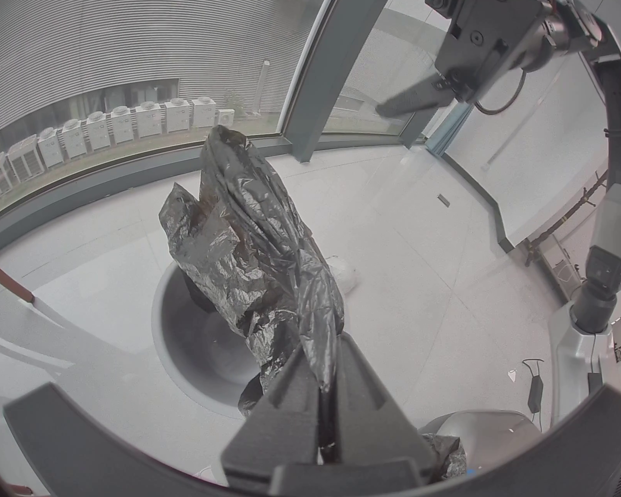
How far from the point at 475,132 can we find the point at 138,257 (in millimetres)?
3074

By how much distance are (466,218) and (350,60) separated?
4.478 ft

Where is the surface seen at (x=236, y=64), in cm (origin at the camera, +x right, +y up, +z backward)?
(-23.3, 54.7, -44.1)

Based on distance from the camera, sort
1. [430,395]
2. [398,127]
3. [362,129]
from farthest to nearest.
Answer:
1. [398,127]
2. [362,129]
3. [430,395]

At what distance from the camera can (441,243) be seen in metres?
0.894

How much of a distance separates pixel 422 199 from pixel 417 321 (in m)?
0.812

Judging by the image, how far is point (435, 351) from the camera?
527mm

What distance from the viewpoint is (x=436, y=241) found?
0.884 m

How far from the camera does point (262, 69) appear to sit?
506 millimetres

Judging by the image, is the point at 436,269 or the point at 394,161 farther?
the point at 394,161

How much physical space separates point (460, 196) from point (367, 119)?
3.782 feet

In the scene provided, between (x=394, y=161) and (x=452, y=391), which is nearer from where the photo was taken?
(x=452, y=391)

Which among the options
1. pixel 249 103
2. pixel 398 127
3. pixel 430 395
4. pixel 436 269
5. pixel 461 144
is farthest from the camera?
pixel 461 144

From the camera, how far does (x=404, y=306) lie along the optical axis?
58.8 centimetres

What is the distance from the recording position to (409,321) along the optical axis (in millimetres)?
561

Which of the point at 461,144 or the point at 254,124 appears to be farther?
the point at 461,144

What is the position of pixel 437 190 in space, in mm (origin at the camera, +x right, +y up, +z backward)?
(954, 424, -1305)

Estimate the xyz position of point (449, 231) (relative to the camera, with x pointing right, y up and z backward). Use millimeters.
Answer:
(800, 85, -1004)

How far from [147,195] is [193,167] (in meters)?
0.168

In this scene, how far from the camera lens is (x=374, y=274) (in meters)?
0.619

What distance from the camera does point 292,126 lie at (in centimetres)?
75.7

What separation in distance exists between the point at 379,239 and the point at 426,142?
2.029m

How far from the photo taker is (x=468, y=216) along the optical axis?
4.266 feet
